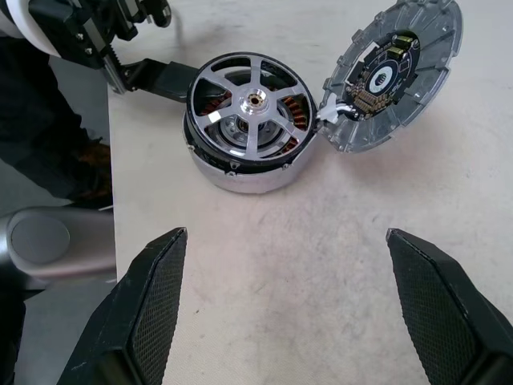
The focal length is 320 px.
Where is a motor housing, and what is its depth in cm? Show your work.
Location: (244, 177)
Edge pixels: (250, 52), (250, 193)
Size in pixels = 193 − 52 = 141 px
Real size ≈ 9.4 cm
Depth = focal length × real size / size in pixels = 320 × 9.4 / 141 = 21.3 cm
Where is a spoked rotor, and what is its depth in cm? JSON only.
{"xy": [249, 101], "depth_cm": 20.1}
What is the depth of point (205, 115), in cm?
19.4
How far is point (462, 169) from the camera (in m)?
0.214
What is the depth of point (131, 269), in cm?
7.6
